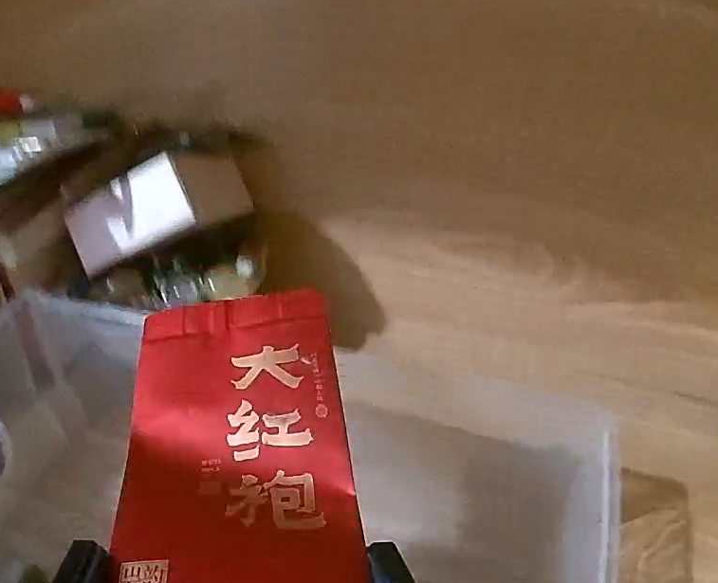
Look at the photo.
By how much does the camera's distance to the surface at <518, 266> exceed its distance to the red tea pouch near <241, 562> in cm? Number only. 20.9
How long would a straight line from the surface at <71, 30> to the red tea pouch near <241, 562> be in cm? Number only. 32.3
Which is the closer of the two, the surface at <401, 329> or the surface at <632, 549>? surface at <632, 549>
If I'm looking through this camera, how far away is the surface at <421, 352> in cm? Number only. 35.0
If I'm looking through this camera, how far away is the surface at <71, 30> in cm? Number only. 29.7
How far is the surface at <367, 118> from where the picture was taken in cm? Number only. 29.2
Report the depth value at the surface at <71, 417>. I need it in cm. Number only. 26.7
How far off is the surface at <71, 417> from the surface at <367, 118> in cm? Number only. 21.6
